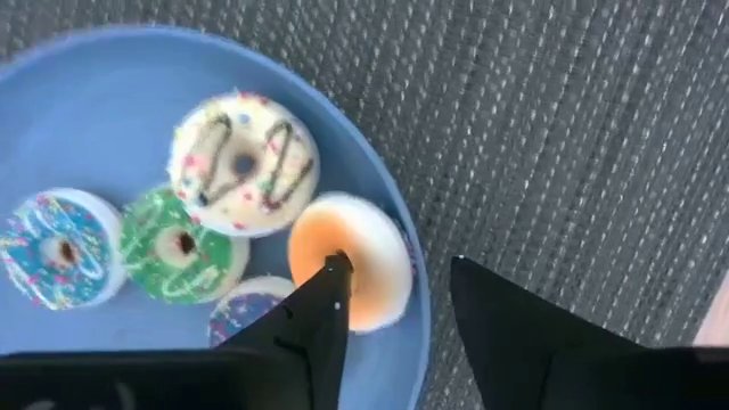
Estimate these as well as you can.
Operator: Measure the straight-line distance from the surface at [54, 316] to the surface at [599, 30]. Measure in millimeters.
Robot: around 239 millimeters
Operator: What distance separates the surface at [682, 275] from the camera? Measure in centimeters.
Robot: around 14.3 centimeters
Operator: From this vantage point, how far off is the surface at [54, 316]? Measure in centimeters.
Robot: around 14.8 centimeters
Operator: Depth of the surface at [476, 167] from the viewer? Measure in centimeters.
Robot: around 14.5 centimeters
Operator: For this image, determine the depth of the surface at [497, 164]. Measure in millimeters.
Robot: around 144 millimeters
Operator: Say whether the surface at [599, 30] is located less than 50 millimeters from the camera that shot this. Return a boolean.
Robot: false
